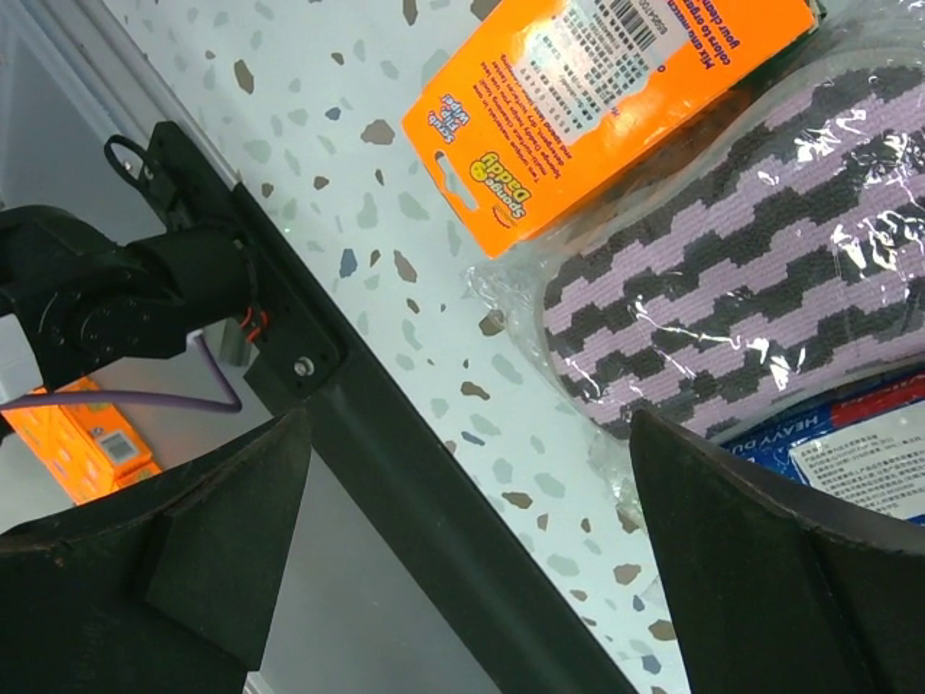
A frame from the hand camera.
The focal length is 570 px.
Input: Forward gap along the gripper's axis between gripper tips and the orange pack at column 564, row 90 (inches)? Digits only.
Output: 4.2
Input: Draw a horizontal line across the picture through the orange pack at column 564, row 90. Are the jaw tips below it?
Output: yes
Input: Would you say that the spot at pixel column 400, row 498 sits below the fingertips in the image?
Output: yes
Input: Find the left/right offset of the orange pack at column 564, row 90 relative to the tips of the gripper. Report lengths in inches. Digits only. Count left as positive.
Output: -1.2
